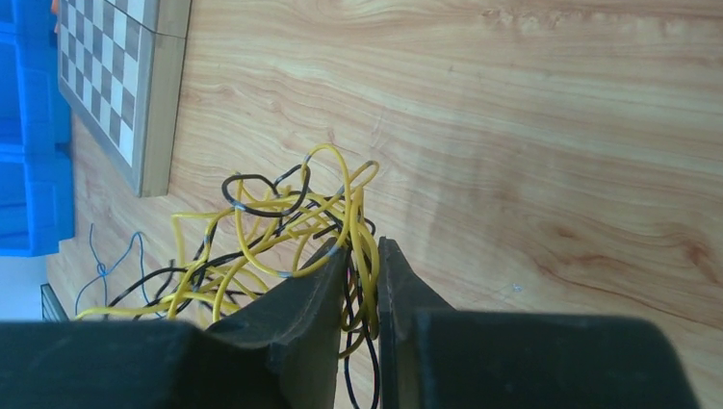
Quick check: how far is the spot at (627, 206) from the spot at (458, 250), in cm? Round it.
Approx. 7 cm.
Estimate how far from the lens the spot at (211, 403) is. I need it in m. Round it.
Approx. 0.04 m.
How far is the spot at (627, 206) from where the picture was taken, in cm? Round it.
Approx. 13 cm.
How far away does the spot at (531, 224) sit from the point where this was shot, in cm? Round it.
Approx. 15 cm.
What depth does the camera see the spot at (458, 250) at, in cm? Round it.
Approx. 17 cm.
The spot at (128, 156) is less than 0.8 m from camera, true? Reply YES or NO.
YES.
